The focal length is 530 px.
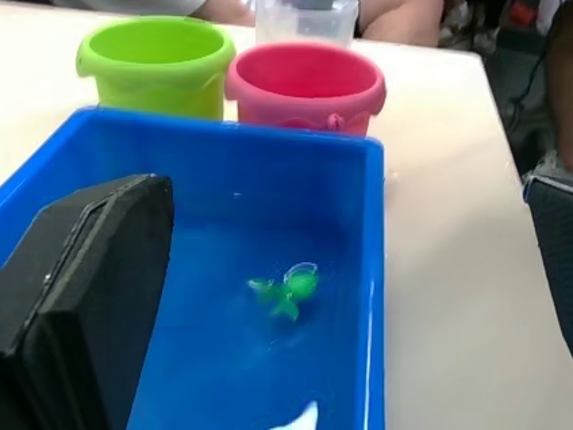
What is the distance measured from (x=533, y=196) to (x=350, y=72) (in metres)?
0.33

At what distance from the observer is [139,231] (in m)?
0.08

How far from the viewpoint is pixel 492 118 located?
0.52 metres

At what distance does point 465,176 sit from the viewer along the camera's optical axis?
44.0 cm

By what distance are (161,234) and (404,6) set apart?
93.7cm

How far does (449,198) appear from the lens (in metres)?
0.41

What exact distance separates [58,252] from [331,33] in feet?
1.52

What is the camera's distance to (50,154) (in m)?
0.30

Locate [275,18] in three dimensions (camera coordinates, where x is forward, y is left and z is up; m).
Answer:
(0.511, 0.012, 0.190)

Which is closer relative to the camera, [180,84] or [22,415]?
[22,415]

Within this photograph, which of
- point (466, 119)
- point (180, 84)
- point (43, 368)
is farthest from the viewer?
point (466, 119)

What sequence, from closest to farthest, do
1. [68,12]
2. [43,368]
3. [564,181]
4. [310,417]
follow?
[43,368] → [564,181] → [310,417] → [68,12]

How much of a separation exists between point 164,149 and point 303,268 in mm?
115

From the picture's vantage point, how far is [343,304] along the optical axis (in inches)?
10.88

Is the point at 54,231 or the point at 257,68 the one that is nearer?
the point at 54,231

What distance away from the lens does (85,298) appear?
0.199 feet

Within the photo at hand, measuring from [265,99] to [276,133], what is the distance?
0.03 metres

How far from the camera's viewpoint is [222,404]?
24.2 centimetres

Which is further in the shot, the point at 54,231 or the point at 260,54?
the point at 260,54

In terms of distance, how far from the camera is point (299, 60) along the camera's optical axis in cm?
42.1

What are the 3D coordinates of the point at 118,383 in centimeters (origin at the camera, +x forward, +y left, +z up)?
(7.0, 2.2, -2.2)

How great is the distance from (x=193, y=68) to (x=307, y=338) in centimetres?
20.6

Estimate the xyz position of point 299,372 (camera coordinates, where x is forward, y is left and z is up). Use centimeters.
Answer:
(25.8, -0.6, -7.7)
